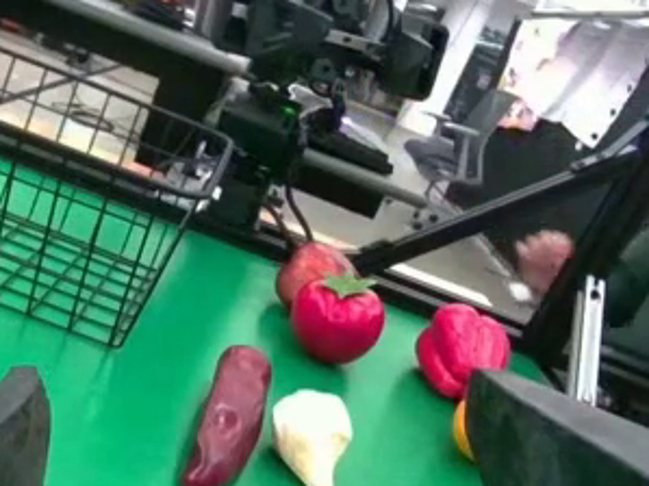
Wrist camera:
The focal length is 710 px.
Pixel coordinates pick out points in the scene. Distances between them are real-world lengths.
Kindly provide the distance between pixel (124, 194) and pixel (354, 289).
29.3 cm.

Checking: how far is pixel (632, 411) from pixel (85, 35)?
86.8 cm.

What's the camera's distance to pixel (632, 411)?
84.3 cm.

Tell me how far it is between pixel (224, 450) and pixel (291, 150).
40.7 cm.

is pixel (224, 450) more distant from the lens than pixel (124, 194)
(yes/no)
No.

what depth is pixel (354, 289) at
54.7 cm.

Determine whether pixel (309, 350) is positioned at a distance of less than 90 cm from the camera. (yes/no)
Yes.

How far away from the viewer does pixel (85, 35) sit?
101.1 cm.

